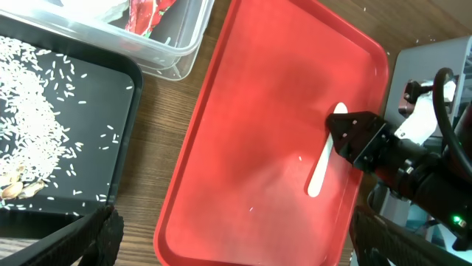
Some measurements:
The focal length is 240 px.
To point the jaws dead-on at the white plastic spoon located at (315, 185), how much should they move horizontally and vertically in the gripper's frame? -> Right: 12.1 cm and down: 16.2 cm
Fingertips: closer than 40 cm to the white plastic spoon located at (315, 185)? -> Yes
